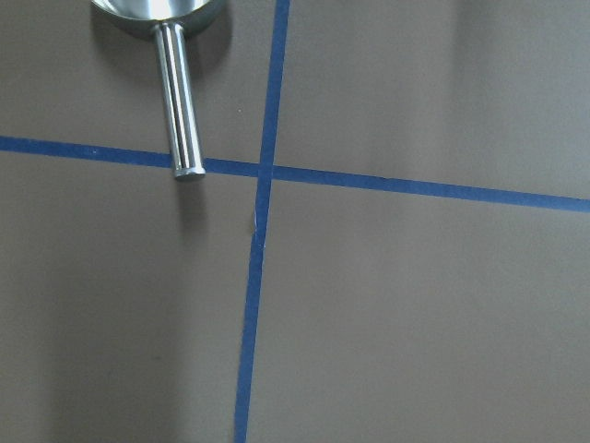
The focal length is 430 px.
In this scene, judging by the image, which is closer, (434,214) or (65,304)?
(65,304)

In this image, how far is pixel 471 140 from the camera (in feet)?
1.05

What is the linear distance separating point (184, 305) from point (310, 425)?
12.4 centimetres

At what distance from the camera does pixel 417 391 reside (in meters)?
0.31

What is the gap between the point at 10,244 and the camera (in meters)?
0.28

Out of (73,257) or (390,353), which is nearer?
(73,257)

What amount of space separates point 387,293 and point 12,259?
0.853 ft

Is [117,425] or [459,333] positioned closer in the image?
[117,425]

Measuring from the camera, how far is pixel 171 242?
29.6 centimetres

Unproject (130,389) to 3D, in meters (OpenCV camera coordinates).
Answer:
(-0.114, 0.116, 0.292)

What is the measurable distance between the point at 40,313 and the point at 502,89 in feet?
1.21

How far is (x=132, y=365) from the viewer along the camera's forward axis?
292 millimetres

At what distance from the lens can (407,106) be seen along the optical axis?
315mm

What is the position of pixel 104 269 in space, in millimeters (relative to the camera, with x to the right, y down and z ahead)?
(-131, 34, 291)

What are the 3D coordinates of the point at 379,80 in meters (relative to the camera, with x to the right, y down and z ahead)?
(0.061, -0.102, 0.314)

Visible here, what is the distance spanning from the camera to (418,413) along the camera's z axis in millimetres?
313

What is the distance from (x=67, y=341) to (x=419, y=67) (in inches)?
12.43

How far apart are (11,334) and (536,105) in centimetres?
41.2

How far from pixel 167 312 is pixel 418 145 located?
0.22 metres

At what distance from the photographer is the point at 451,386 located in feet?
1.03

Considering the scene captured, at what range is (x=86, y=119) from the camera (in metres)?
0.29
